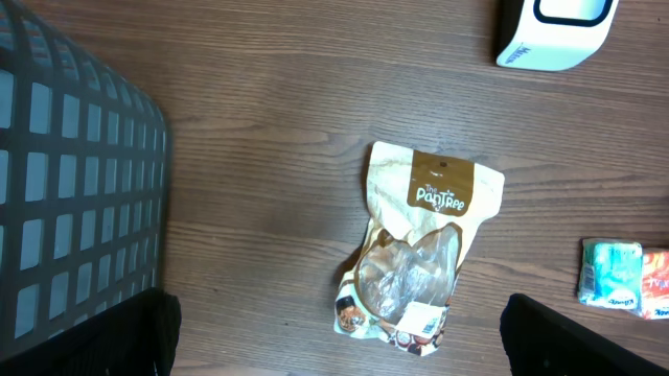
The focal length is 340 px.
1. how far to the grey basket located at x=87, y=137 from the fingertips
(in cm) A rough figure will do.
approx 22 cm
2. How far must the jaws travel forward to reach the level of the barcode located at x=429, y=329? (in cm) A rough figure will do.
20 cm along the approach axis.
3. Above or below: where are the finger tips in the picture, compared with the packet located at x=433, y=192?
In the picture, the finger tips are below the packet located at x=433, y=192.
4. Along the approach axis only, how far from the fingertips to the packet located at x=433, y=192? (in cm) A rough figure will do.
Looks like 24 cm.
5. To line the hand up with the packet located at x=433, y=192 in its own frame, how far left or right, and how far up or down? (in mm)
It's 100 mm to the right and 87 mm down.
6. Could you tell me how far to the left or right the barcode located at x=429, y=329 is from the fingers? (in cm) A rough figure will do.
That's 10 cm to the right.
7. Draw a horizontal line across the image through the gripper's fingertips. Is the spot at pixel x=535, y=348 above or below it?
In the image, the spot at pixel x=535, y=348 is below the gripper's fingertips.
